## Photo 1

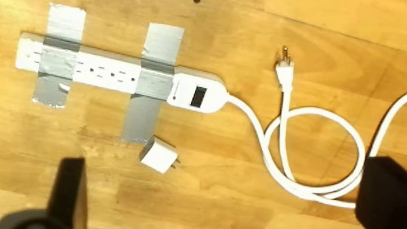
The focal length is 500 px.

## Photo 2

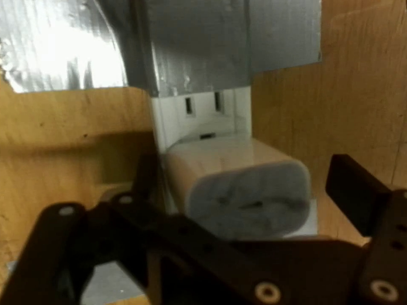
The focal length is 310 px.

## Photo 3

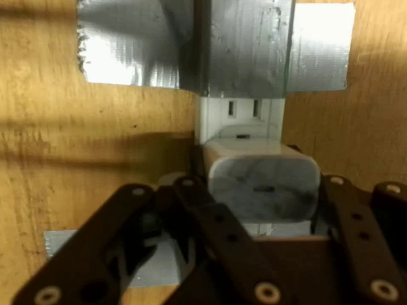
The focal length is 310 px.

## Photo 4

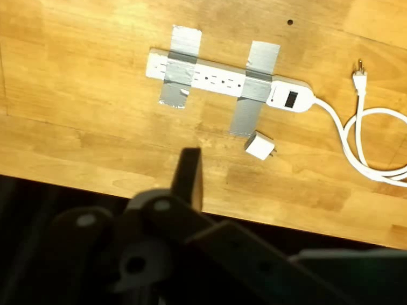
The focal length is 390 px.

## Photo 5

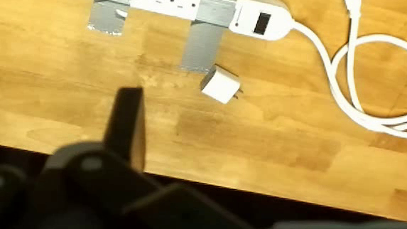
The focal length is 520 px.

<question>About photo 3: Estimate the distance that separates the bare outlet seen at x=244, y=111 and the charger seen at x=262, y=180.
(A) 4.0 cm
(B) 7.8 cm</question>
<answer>A</answer>
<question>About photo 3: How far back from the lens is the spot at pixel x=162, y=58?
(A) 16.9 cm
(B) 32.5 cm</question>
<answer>A</answer>
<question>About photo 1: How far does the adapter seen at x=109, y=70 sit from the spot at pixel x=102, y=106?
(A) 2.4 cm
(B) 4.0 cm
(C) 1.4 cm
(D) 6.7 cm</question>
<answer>D</answer>
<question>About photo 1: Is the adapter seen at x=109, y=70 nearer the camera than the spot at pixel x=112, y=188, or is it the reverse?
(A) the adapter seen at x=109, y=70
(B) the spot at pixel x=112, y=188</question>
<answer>A</answer>
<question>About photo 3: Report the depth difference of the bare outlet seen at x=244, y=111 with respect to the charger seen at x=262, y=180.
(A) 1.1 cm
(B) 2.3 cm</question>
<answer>B</answer>
